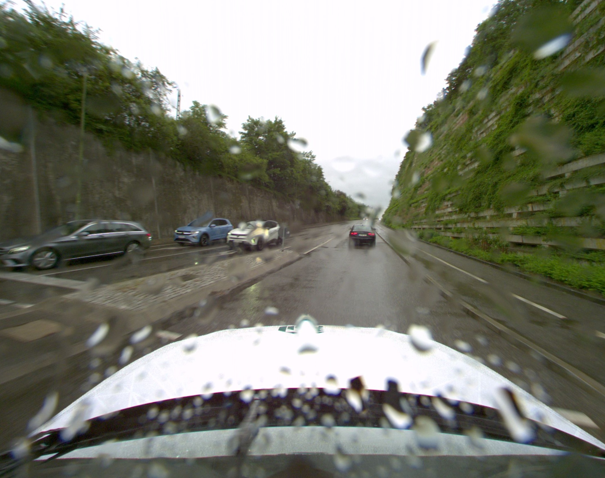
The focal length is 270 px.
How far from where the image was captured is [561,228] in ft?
26.8

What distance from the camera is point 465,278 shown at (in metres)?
7.43

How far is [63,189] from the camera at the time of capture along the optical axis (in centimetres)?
1178

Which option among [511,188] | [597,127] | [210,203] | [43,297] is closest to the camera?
[43,297]

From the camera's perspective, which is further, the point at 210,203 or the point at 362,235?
the point at 210,203

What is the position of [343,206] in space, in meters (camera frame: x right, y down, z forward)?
(11.61, -9.30, 78.61)

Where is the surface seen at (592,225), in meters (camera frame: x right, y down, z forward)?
(7.69, -0.38, 7.43)

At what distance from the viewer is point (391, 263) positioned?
10601 millimetres

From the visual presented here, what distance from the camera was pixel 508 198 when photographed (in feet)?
39.0

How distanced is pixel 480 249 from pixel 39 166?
19.3 metres

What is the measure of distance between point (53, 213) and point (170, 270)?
8335mm

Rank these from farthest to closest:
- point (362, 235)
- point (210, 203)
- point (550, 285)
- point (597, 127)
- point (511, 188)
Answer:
1. point (210, 203)
2. point (362, 235)
3. point (511, 188)
4. point (597, 127)
5. point (550, 285)

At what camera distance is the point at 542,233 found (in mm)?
8792

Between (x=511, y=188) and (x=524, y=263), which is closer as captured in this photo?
(x=524, y=263)

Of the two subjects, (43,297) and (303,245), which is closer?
(43,297)

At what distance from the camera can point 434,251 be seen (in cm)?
1360

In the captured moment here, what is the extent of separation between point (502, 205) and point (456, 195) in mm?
7062

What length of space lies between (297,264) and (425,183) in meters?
28.9

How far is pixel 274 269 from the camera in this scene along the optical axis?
28.5 feet

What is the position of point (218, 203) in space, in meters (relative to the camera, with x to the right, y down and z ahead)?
(-7.20, -2.99, 22.87)

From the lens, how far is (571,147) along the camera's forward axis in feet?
30.3

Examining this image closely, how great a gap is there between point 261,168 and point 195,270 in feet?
78.4

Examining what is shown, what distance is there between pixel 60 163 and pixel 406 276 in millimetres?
14952
